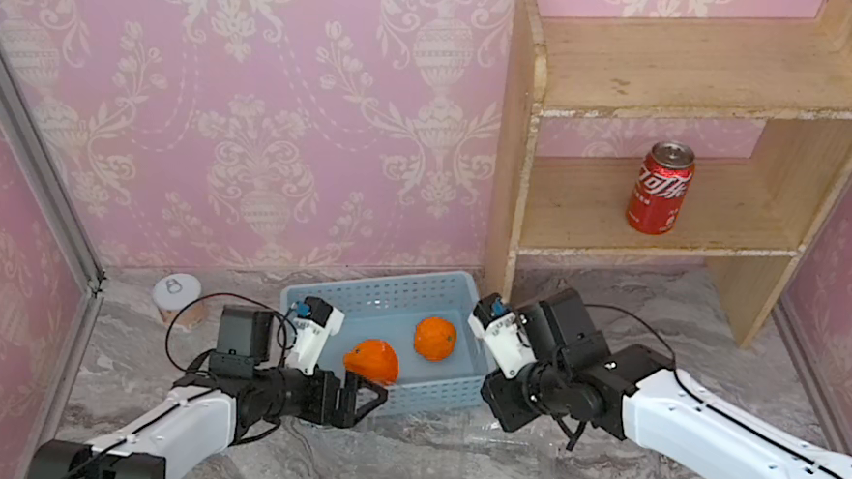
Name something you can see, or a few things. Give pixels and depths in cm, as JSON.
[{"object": "wooden two-tier shelf", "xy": [755, 219], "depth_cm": 99.8}, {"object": "red cola can on shelf", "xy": [655, 208], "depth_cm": 95.0}]
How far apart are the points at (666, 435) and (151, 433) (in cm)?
42.3
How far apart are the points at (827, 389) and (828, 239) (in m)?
0.238
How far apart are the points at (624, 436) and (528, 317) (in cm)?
15.2
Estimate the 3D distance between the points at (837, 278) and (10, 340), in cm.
125.3
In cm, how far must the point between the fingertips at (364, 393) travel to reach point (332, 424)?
10.0
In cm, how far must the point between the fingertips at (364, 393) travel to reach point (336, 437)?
12.0
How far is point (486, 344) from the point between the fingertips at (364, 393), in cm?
19.8
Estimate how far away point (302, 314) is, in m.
0.867
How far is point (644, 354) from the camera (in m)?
0.664
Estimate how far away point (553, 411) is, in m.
0.756
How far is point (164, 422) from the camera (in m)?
0.608
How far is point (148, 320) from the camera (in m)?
1.167
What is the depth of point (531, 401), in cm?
77.2
